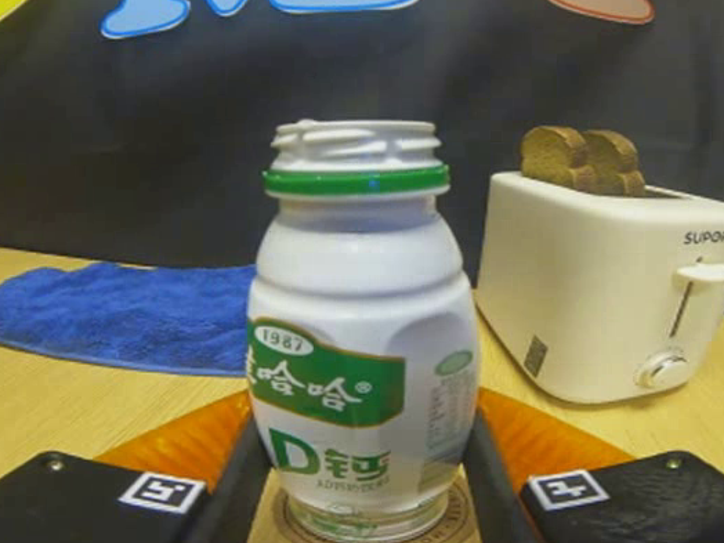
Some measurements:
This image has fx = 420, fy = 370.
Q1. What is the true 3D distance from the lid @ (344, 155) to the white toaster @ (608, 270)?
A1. ~6.8 in

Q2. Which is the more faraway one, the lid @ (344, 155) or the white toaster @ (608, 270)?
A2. the white toaster

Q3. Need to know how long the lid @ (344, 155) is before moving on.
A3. ~1.3 in

